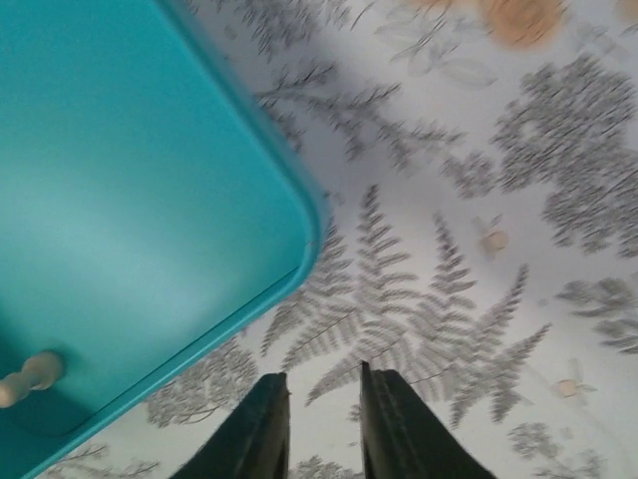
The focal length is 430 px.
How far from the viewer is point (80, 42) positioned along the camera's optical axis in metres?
0.17

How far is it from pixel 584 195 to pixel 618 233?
0.02m

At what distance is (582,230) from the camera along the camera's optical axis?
17.3 centimetres

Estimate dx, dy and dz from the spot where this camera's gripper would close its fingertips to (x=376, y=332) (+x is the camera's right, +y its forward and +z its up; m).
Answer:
(0.022, 0.091, -0.006)

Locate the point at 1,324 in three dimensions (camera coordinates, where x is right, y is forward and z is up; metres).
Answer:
(-0.146, 0.197, -0.039)

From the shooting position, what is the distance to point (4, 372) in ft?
0.66

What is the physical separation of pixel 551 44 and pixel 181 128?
15.0 centimetres

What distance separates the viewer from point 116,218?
18.5 centimetres

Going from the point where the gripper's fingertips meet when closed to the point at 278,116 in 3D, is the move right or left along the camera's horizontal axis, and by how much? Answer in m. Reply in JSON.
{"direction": "left", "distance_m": 0.020}

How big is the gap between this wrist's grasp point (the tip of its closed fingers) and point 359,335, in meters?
0.09

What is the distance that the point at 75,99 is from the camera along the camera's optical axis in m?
0.18

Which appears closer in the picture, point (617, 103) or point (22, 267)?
point (617, 103)

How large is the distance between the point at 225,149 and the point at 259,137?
5.9 cm

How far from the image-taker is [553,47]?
16.3 cm

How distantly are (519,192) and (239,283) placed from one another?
0.403 feet

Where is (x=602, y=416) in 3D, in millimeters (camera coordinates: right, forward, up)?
(125, 184, -78)

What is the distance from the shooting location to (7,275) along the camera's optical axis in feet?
0.63

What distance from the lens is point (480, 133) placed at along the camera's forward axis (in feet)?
0.56

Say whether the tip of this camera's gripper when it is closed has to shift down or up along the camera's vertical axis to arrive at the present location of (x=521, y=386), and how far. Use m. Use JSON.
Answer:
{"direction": "down", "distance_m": 0.030}

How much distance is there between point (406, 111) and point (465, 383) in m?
0.12

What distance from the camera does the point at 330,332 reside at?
0.19m

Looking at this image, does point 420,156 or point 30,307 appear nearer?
point 420,156

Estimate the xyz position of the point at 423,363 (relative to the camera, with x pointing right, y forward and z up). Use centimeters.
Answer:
(4.6, 18.7, -5.4)

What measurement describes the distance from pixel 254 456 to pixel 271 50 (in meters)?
0.15
